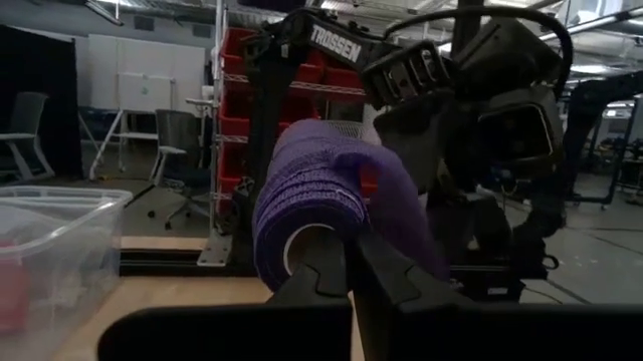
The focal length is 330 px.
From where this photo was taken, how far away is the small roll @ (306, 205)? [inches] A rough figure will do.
Looks like 4 in.
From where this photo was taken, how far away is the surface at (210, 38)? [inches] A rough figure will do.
Looks like 169 in.
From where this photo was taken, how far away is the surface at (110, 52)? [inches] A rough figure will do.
Looks like 152 in.
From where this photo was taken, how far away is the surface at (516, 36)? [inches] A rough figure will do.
Looks like 10 in.
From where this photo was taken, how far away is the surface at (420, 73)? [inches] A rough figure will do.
Looks like 9 in.
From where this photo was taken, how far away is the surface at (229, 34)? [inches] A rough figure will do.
Looks like 73 in.
